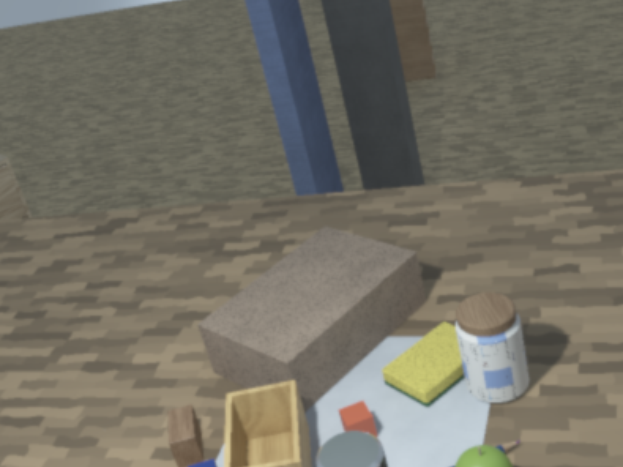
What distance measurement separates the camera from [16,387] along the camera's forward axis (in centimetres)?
136.4

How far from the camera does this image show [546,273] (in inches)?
52.05

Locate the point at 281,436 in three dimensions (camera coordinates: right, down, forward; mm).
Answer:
(-36, 239, 1157)

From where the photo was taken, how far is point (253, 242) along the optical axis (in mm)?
1564

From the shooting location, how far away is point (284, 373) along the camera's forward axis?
116.0cm

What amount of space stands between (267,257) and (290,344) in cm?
35.7

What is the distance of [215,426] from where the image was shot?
120.2 centimetres

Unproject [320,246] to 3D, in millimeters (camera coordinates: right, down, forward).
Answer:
(13, 19, 1346)

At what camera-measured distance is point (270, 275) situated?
4.306ft

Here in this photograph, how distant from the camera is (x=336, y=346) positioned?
1.204 metres

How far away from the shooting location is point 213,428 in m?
1.200

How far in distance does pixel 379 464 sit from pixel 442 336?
1.052 feet

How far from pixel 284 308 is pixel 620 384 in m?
0.406
